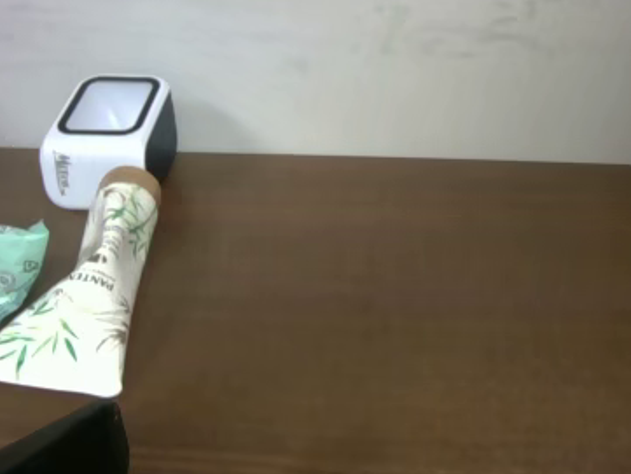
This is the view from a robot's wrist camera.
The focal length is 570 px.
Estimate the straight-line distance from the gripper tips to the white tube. roughly 28.8 centimeters
